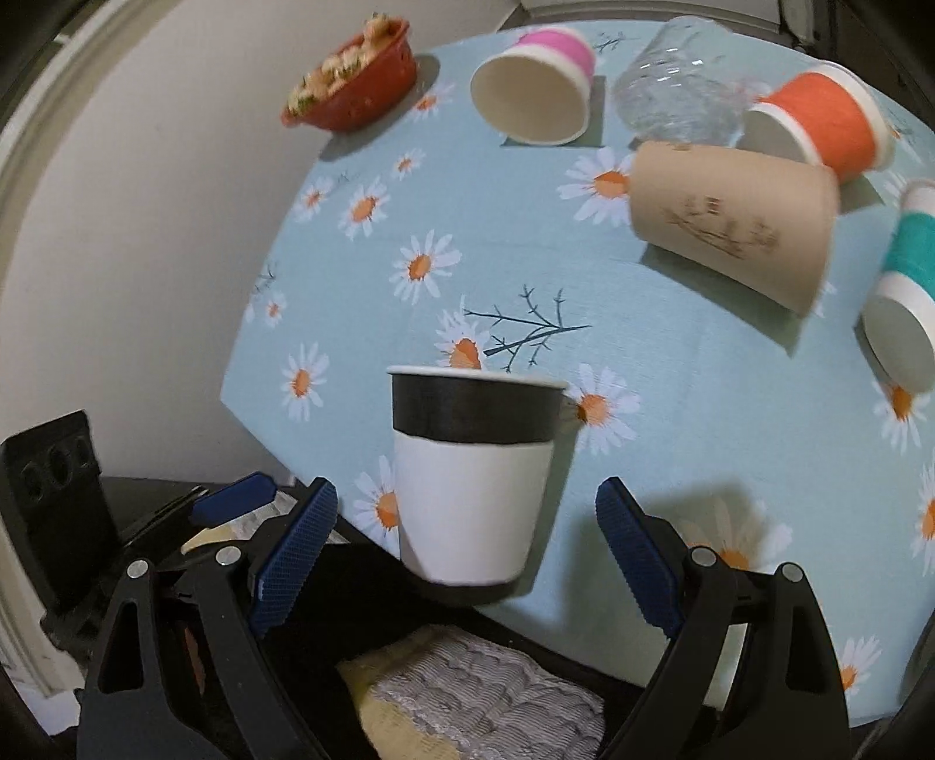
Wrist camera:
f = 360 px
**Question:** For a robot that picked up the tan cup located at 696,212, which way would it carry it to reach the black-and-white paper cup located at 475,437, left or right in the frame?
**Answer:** Left

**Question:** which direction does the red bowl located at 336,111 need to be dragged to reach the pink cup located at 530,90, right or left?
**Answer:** Right

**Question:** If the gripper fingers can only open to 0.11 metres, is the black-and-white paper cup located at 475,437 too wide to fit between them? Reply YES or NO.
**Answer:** NO

